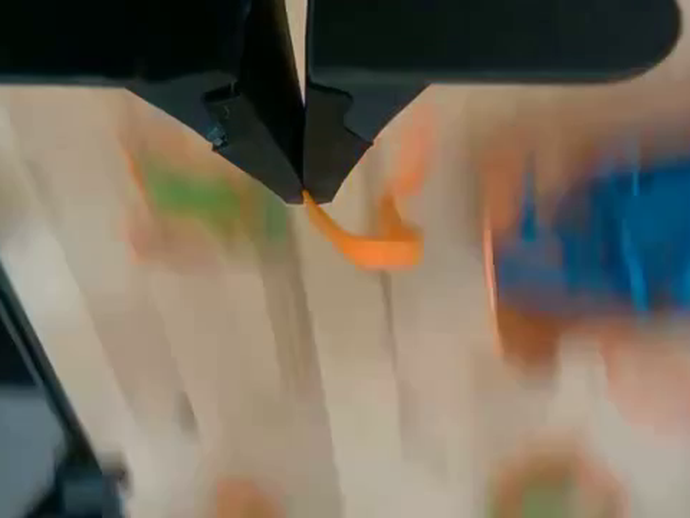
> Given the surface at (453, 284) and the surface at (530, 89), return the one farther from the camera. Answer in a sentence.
I'd go with the surface at (453, 284).
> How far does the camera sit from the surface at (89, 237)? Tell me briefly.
Around 0.265 m.
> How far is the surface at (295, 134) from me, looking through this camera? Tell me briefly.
About 0.084 m.
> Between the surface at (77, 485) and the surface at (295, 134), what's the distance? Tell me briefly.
Around 0.397 m, point to point.
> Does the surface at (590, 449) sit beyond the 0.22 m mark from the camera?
Yes
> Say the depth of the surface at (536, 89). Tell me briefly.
About 0.201 m.
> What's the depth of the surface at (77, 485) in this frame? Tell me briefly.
0.364 m or so.
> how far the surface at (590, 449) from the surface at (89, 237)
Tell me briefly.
approx 0.333 m
